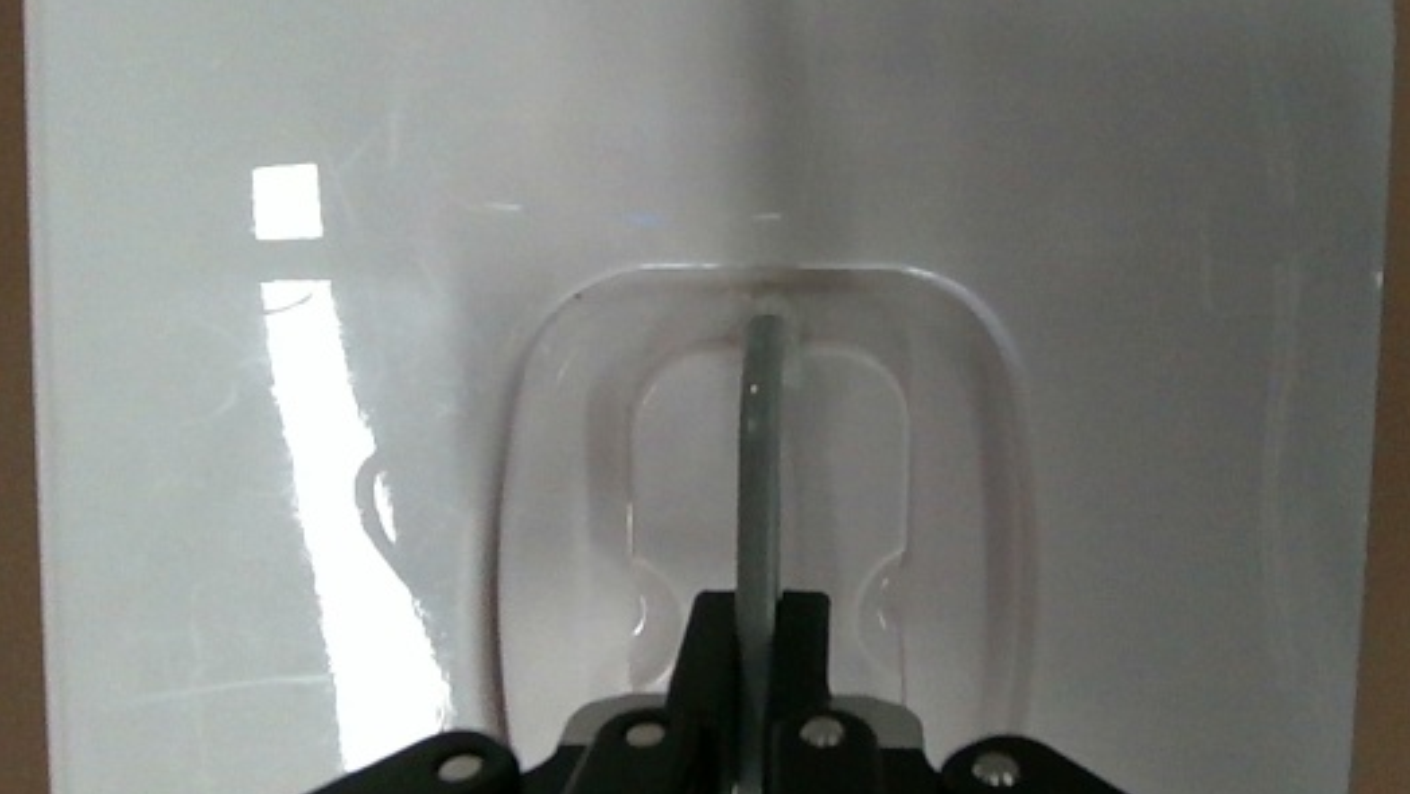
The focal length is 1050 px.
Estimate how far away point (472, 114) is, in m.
0.184
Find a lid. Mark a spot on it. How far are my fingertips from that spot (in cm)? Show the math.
Where the fingertips would meet: at (758, 656), depth ≈ 16.4 cm
Lid: at (709, 90), depth ≈ 18.8 cm
Ahead = object depth − fingertip depth = 18.8 − 16.4 = 2.4 cm
Right of the fingertips ≈ -1.0 cm
Down from the fingertips ≈ -9.3 cm
Distance = √(ahead² + right² + down²) = √(2.4² + (-1.0)² + (-9.3)²) = 9.7 cm
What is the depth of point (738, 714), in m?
0.141
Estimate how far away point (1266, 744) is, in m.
0.215
